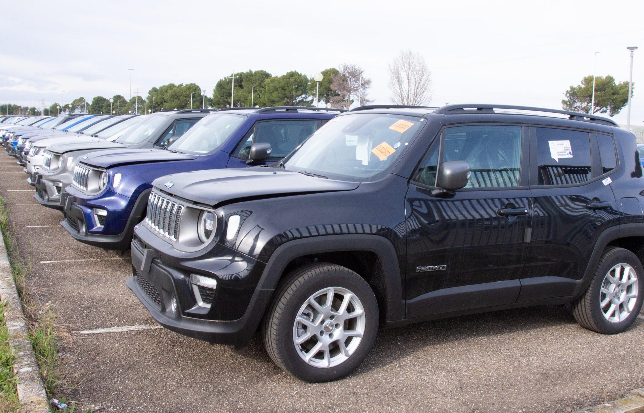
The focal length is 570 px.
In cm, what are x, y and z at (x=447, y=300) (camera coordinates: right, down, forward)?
(87, 65, 394)

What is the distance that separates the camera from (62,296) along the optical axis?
517 centimetres

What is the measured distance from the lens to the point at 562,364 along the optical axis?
410cm

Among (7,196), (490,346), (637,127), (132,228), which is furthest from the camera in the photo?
(637,127)

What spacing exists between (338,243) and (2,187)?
12.3 m

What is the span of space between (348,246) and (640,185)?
301cm

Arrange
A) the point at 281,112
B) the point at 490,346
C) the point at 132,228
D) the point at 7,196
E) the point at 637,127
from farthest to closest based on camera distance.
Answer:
the point at 637,127 > the point at 7,196 > the point at 281,112 > the point at 132,228 > the point at 490,346

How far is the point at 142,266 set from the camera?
3905mm

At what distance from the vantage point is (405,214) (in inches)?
147

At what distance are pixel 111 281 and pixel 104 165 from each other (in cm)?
132

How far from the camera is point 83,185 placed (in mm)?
6611

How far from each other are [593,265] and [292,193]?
8.62 feet

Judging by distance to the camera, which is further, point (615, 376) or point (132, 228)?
point (132, 228)

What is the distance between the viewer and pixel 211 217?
3.49 metres

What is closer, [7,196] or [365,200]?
[365,200]

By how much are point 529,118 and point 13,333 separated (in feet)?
13.6

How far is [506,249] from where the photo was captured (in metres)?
4.11

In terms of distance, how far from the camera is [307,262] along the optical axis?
11.8 ft

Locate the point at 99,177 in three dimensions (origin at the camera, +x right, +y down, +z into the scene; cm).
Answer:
(-252, -33, 642)

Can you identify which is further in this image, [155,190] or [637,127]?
[637,127]

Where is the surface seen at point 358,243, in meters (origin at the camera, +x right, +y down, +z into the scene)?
(0.22, 0.23, 3.53)

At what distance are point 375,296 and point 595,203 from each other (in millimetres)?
2115

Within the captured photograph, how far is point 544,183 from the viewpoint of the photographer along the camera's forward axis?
4.40m
